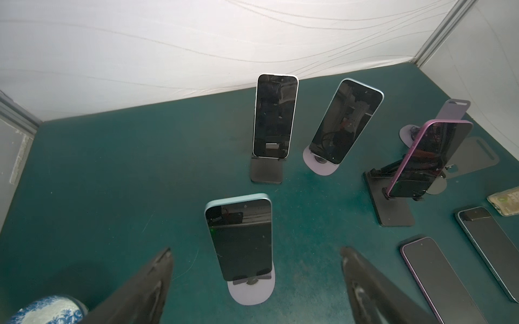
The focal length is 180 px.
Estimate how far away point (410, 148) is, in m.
0.291
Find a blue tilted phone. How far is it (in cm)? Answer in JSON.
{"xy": [346, 120], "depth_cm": 32.5}
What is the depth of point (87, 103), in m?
0.470
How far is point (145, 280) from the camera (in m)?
0.072
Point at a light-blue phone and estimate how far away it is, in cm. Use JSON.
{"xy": [238, 238], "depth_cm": 21.2}
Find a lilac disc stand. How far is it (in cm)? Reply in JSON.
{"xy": [251, 293], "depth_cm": 30.2}
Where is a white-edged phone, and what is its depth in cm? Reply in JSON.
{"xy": [275, 115], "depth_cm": 33.1}
